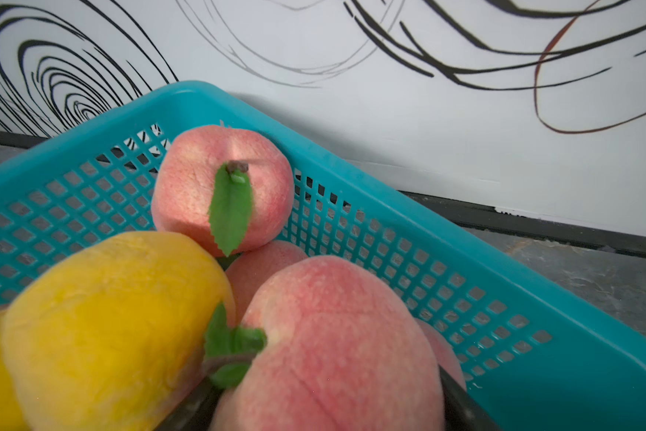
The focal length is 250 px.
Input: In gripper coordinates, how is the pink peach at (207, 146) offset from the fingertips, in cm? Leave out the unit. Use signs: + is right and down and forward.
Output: -6.7, -5.5, +7.2
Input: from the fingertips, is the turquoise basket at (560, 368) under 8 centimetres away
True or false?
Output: false
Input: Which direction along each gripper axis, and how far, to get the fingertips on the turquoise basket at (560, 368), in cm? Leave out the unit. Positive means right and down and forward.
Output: +11.5, +3.3, +1.4
